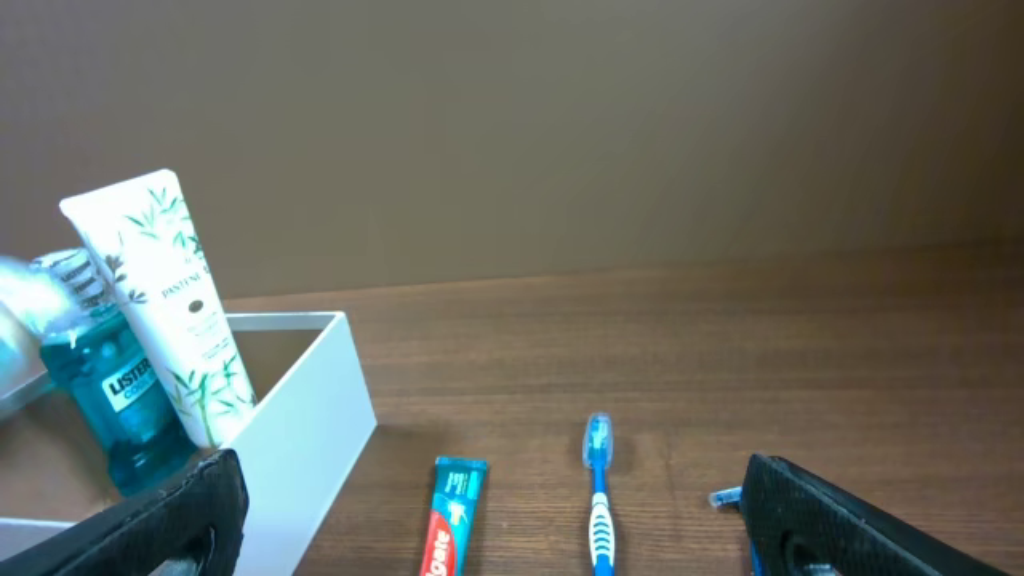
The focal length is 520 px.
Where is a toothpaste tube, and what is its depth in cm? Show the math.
Location: (460, 472)
Endpoints: (431, 515), (472, 521)
Apparent size = √((472 − 431)² + (521 − 515)²) = 41 px
Physical size ≈ 2.4 cm
Depth = focal length × physical size / apparent size = 520 × 2.4 / 41 = 30.4 cm
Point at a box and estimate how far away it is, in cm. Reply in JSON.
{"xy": [300, 442], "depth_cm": 30.3}
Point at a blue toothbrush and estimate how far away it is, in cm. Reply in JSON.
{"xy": [599, 424], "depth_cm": 34.4}
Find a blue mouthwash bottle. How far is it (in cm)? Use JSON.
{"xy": [93, 359], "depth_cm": 31.6}
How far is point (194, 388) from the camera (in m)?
0.34
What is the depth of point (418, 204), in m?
0.60
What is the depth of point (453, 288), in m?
0.62
